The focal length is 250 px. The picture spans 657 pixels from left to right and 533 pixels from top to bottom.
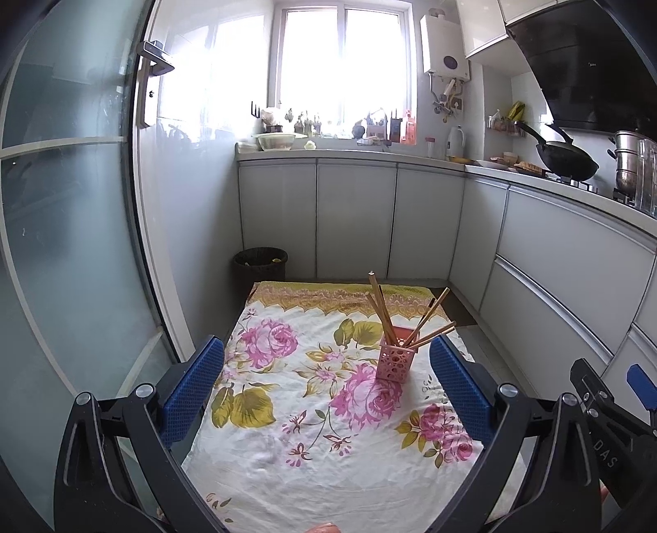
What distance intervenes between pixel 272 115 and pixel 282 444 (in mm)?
1798

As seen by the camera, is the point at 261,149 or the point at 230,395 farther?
the point at 261,149

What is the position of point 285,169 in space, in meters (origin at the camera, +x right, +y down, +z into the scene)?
(-0.212, -0.483, 1.167)

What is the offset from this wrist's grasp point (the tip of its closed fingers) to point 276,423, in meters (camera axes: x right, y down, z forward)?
(-0.095, 0.248, 0.260)

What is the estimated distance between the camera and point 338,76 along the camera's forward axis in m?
1.496

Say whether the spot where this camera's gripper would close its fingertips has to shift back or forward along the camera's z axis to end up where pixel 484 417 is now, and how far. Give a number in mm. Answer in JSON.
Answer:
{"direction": "back", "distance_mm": 72}

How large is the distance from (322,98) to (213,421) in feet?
6.408

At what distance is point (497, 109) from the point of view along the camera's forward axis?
116.9 centimetres

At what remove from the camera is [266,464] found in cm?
30.9

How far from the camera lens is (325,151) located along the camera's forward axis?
1.126 m

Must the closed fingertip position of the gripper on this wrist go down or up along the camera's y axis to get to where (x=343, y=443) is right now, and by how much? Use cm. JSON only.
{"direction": "down", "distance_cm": 26.6}

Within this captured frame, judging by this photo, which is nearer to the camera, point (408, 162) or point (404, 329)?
point (404, 329)

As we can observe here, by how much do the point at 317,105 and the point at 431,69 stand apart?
0.888m

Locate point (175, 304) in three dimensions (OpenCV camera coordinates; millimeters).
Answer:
(-327, 77, 467)

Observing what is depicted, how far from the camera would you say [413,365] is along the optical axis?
1.760 ft

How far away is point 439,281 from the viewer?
1.455 metres

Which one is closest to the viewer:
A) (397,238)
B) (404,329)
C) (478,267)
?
(404,329)

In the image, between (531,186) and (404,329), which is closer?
(404,329)

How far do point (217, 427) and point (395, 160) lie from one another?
125.9 cm

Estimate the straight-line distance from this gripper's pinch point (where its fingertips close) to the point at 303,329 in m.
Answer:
0.539

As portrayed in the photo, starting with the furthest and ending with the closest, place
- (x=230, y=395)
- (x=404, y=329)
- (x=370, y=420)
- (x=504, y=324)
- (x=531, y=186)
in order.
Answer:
(x=504, y=324)
(x=531, y=186)
(x=404, y=329)
(x=230, y=395)
(x=370, y=420)

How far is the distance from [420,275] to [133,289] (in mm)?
1398

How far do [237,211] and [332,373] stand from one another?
0.986m

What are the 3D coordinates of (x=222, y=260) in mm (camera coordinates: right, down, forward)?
(-458, -32, 1033)

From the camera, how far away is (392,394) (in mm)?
462

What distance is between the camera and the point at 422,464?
0.305 m

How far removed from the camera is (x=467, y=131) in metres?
1.443
